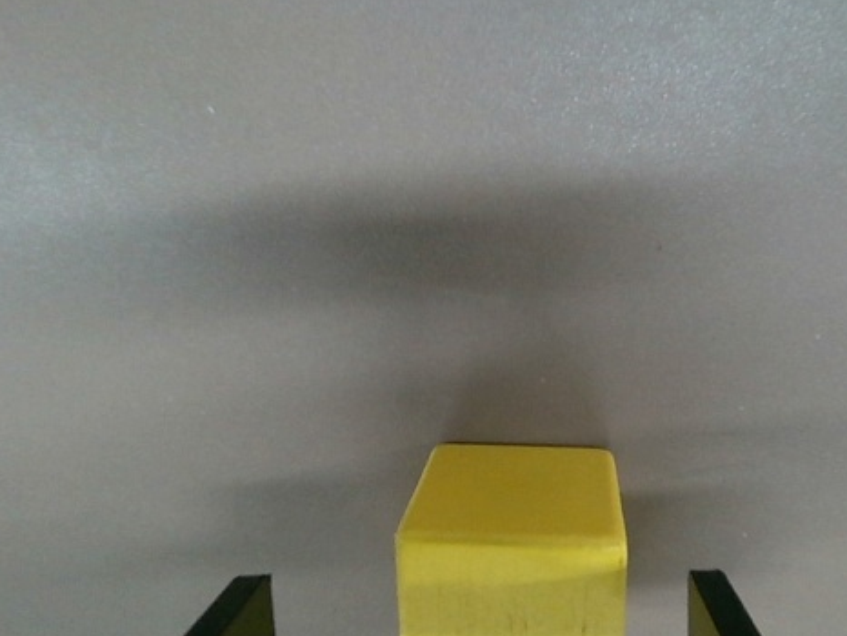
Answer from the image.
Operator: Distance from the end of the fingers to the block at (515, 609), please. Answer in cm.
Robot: 1.6
